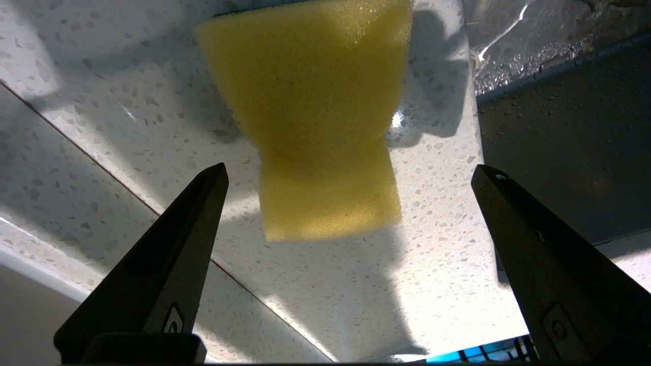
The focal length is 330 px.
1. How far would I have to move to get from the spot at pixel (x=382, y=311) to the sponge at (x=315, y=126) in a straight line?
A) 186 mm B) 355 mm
A)
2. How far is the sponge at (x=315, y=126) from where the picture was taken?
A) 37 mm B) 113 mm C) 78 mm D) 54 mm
B)
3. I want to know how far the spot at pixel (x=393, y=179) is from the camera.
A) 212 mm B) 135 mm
B)
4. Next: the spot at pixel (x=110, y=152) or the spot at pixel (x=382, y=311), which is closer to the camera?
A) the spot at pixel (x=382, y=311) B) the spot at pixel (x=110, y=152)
B)
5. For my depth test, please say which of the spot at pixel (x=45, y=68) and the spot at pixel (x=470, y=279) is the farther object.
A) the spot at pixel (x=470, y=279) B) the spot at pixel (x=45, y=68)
A)
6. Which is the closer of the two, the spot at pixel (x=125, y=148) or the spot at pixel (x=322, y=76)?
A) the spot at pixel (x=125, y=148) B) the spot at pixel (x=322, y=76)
B)
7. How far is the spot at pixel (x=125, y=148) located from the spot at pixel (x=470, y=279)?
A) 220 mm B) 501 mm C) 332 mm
A)
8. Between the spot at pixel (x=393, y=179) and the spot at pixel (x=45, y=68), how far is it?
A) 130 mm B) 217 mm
A)
